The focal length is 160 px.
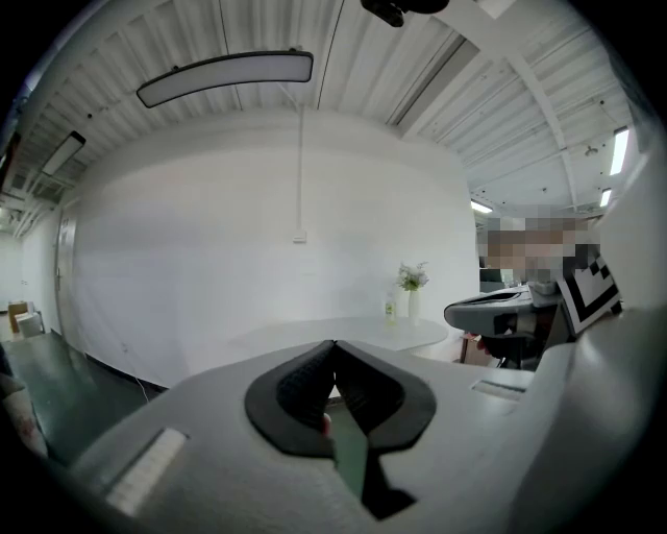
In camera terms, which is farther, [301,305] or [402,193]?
[402,193]

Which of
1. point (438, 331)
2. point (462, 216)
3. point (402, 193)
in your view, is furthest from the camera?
point (462, 216)

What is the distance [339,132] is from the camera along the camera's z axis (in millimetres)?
1162

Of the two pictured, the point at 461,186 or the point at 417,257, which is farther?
the point at 461,186

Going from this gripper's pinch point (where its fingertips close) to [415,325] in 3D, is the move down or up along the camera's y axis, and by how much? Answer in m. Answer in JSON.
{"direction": "down", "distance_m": 0.303}

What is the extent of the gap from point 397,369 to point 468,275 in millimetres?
1969

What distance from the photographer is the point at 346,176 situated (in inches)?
45.30

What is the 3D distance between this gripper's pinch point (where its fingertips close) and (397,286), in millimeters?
936

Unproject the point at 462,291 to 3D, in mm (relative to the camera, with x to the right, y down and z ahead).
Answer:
(1358, 256, 1380)

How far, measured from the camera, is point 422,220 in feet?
4.222

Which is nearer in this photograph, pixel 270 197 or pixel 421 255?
pixel 270 197

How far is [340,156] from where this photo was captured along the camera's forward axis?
1.150 metres

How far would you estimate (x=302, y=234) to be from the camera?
106.7 centimetres

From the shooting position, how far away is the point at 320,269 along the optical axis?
1.085 meters

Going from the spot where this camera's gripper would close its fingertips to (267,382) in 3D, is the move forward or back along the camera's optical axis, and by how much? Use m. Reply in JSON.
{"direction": "back", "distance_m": 0.051}

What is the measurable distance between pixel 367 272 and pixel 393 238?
36.3 centimetres

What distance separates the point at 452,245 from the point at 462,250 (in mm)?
168

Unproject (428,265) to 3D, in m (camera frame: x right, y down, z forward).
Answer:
(0.854, -0.016, 1.283)

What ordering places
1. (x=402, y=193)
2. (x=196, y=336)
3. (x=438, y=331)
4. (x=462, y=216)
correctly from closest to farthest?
(x=438, y=331), (x=196, y=336), (x=402, y=193), (x=462, y=216)

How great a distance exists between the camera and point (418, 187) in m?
1.300

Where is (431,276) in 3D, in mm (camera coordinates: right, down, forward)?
(892, 87, 1287)

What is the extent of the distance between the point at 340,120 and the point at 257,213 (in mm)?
1188

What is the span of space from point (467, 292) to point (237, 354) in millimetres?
2218

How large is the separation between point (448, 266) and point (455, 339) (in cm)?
80.9

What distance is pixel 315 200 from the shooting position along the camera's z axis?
1094 mm

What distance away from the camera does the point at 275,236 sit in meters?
1.030

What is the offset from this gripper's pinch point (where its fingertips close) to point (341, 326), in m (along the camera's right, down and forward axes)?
(0.049, 0.362, 0.943)
